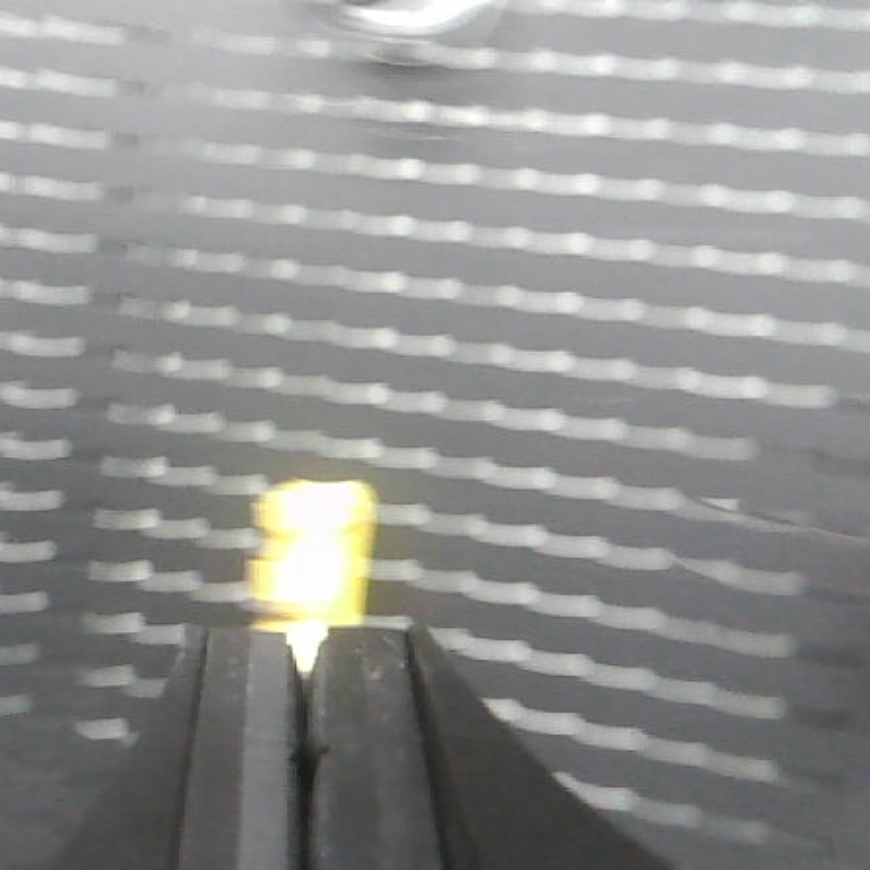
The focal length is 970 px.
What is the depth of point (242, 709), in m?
0.094
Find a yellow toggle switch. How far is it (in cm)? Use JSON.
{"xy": [315, 548], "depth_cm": 26.5}
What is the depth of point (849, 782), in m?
0.251
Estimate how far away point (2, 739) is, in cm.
31.1
